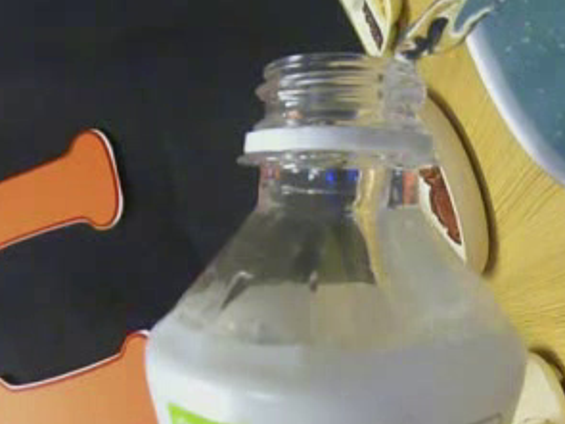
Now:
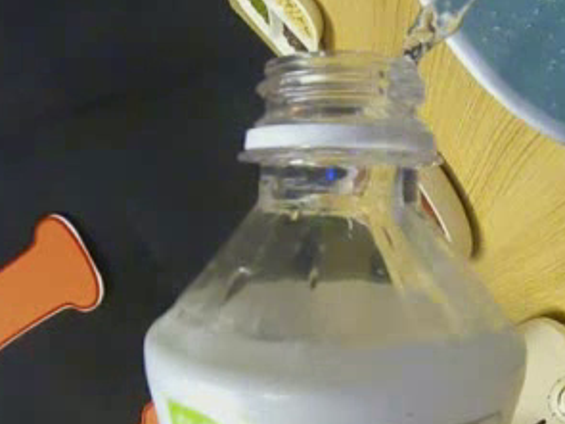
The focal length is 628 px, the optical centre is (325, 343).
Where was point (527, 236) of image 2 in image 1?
[539, 268]
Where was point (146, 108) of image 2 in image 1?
[219, 49]
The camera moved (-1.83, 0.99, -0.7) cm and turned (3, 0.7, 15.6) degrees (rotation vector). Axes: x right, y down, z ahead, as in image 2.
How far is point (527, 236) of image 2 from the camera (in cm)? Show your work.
In image 1: (539, 268)
Lens distortion: too large to triangulate
Depth by eye ≈ 39.5 cm
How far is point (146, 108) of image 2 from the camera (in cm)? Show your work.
In image 1: (219, 49)
Lens distortion: too large to triangulate
Depth by eye ≈ 75.3 cm
